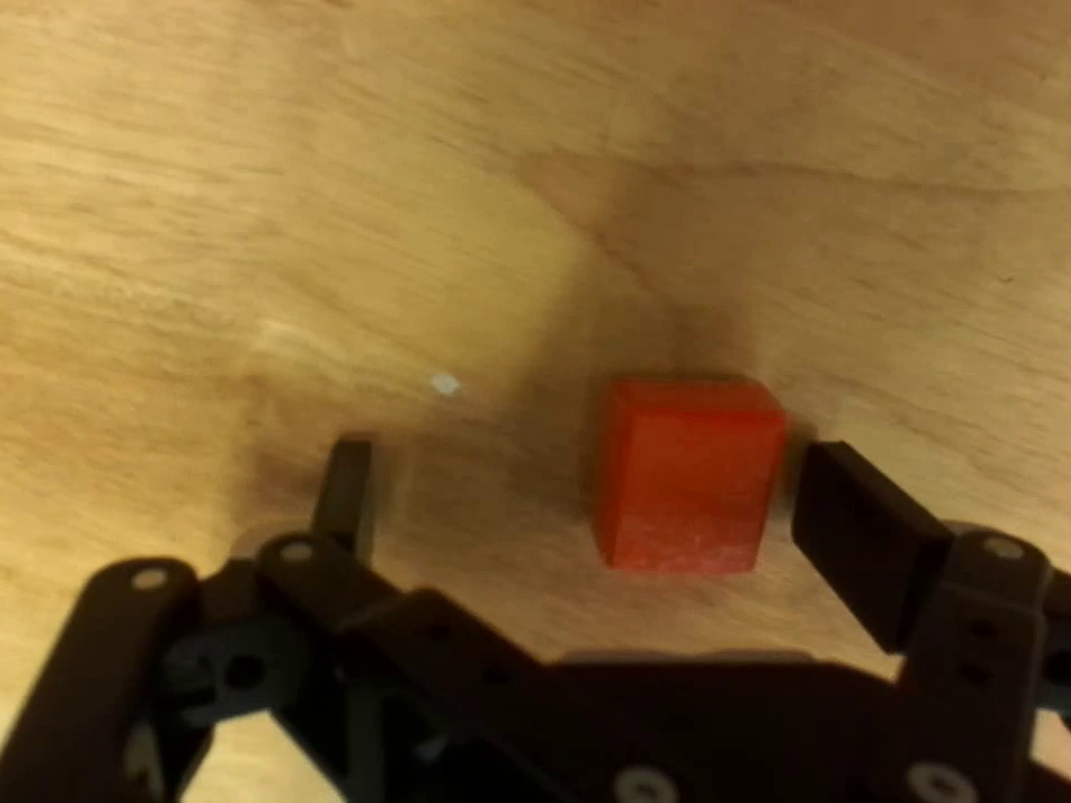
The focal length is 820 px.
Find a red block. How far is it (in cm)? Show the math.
Location: (692, 483)
Edge pixels: (689, 572), (692, 378)
Size in pixels = sqrt((692 - 689)^2 + (572 - 378)^2) = 194 px
Actual size ≈ 3.5 cm
Depth = focal length * actual size / size in pixels = 820 * 3.5 / 194 = 14.8 cm
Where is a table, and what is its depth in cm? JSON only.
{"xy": [99, 170], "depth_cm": 13.9}
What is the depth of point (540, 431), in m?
0.157
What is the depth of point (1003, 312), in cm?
14.8
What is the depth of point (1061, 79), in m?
0.134
